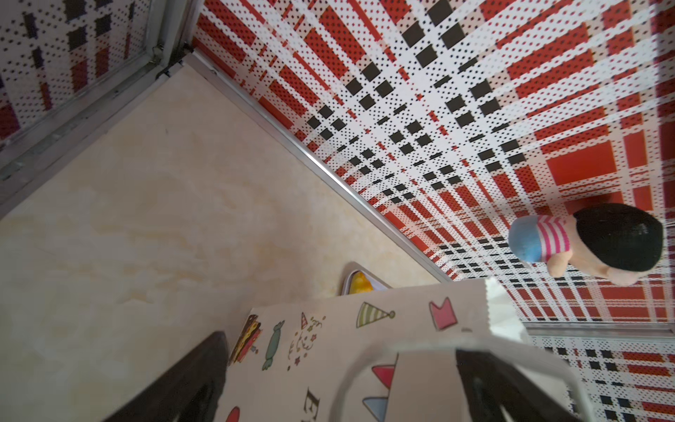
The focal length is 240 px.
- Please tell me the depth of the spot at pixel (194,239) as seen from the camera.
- 0.274 metres
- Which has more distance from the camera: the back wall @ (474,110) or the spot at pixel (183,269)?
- The back wall @ (474,110)
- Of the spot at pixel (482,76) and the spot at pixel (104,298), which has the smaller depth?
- The spot at pixel (104,298)
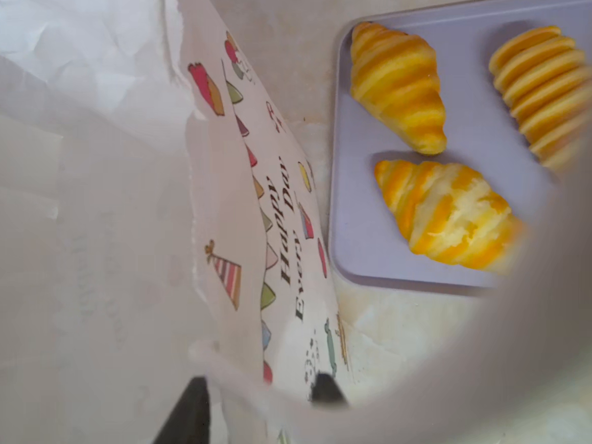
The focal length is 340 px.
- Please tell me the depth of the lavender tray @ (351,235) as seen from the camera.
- 0.351 metres
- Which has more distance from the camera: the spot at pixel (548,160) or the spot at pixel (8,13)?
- The spot at pixel (548,160)
